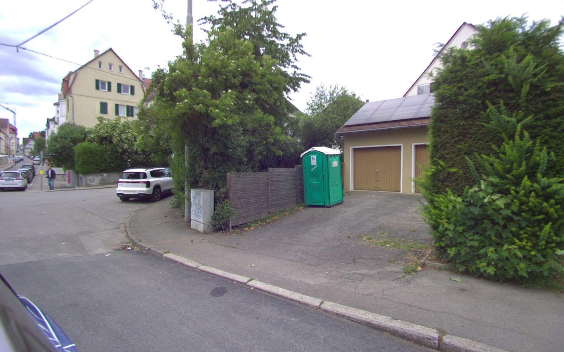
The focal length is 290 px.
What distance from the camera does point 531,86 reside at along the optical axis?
3641 millimetres

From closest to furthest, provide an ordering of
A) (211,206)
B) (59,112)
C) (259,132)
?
(211,206) → (259,132) → (59,112)

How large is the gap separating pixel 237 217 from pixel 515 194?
5.99m

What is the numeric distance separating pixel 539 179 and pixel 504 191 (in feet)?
1.21

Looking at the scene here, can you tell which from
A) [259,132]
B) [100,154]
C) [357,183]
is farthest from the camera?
[100,154]

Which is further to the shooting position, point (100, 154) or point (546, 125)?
point (100, 154)

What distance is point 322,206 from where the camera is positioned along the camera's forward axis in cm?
1092

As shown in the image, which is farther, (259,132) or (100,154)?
(100,154)

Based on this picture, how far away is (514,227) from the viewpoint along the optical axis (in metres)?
3.84

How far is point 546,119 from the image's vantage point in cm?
365

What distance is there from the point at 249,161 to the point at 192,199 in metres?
1.90

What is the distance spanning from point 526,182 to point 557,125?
0.75 meters

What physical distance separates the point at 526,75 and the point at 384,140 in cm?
1034

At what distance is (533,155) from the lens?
367 cm

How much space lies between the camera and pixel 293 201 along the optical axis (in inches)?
424

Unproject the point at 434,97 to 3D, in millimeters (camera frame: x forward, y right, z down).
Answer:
(4884, 2620, -1259)

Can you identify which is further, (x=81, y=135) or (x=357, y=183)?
(x=81, y=135)

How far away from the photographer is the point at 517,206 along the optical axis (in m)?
3.69

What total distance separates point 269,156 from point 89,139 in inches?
922

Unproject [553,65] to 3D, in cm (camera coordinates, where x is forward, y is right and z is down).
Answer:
(362, 340, -131)

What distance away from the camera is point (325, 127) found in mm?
21874

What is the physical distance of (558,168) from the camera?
11.9ft

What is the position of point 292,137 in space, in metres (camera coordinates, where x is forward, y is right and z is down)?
(9.55, 0.47, -1.18)
